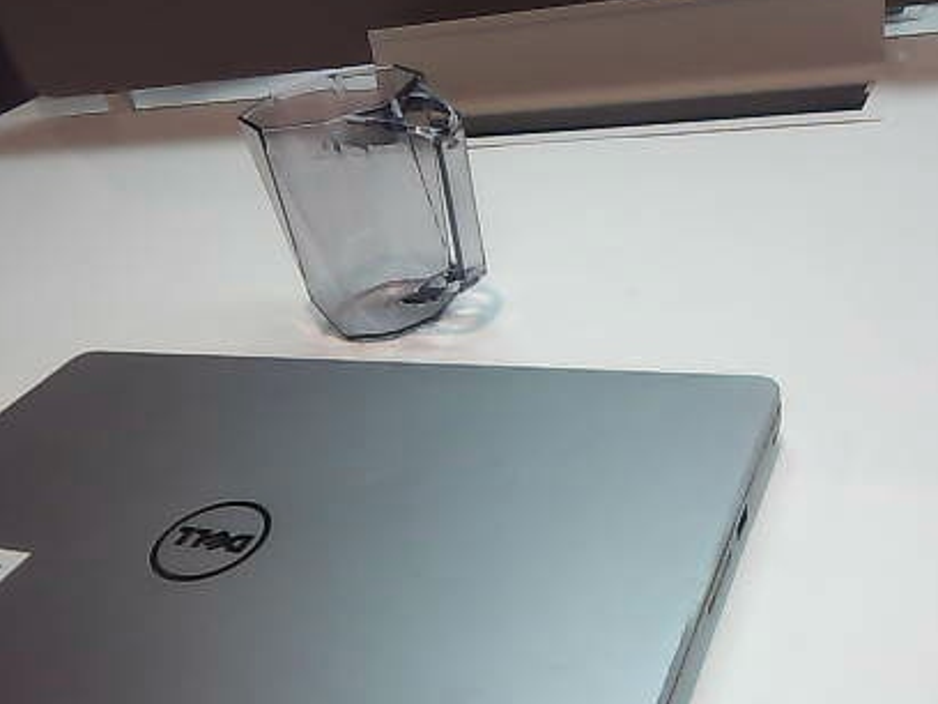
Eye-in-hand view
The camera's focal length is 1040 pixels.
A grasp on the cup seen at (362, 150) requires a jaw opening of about 8.5 centimetres.
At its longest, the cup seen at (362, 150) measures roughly 11.9 centimetres.
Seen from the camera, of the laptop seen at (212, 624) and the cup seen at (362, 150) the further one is the cup.
